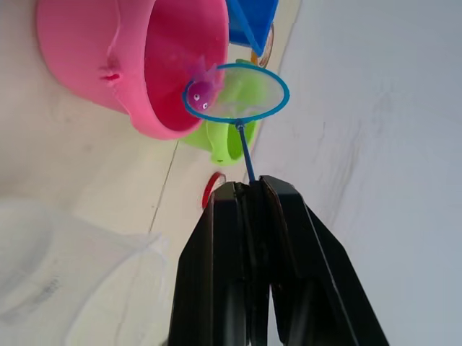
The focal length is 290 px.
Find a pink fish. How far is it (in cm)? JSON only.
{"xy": [204, 88], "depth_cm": 20.1}
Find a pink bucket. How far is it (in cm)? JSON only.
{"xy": [124, 54], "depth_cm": 14.5}
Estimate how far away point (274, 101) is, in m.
0.198
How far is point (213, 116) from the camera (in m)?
0.187
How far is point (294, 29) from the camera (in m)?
0.773
